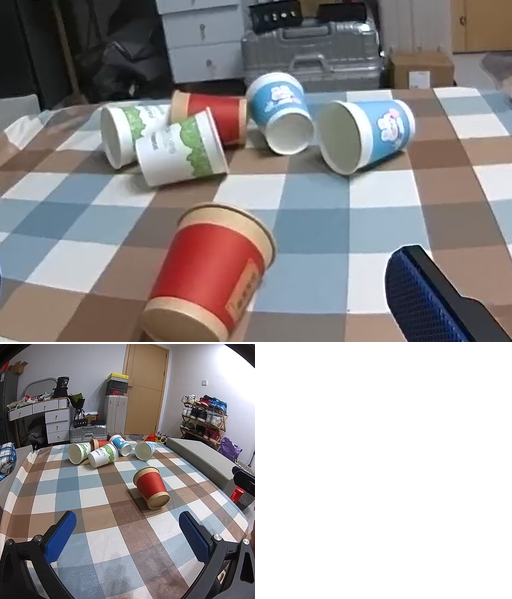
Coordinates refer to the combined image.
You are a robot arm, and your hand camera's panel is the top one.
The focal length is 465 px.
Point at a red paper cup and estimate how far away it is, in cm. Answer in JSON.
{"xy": [210, 287], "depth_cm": 24.8}
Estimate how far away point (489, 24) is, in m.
1.846
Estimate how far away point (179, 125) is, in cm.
45.5
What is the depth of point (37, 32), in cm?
208.3
